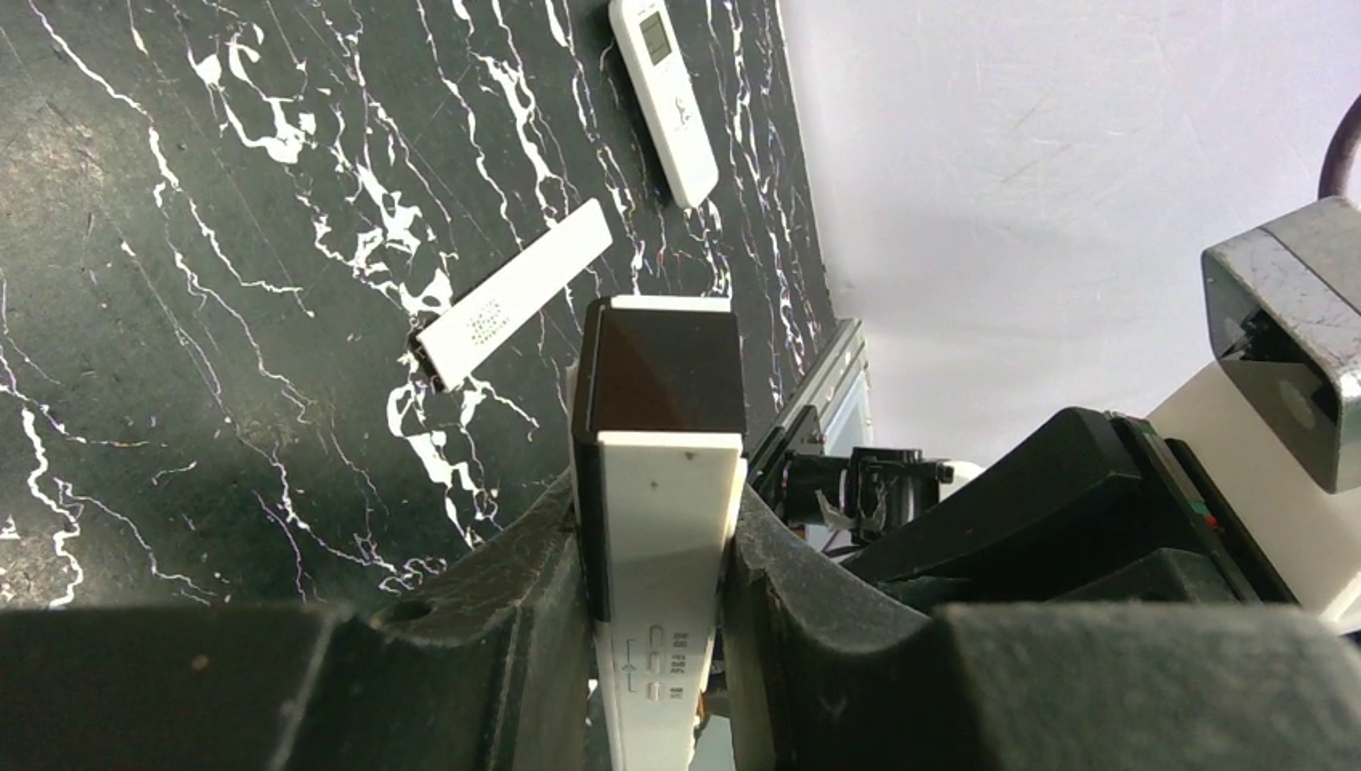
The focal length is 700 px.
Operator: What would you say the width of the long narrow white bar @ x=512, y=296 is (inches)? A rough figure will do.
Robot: 1 in.
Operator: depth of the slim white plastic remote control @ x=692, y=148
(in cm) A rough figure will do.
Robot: 45 cm.
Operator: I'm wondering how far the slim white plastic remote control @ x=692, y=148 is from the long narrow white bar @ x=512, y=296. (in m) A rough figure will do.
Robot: 0.18 m.
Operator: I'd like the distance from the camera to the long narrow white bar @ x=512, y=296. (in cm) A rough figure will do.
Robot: 34 cm.
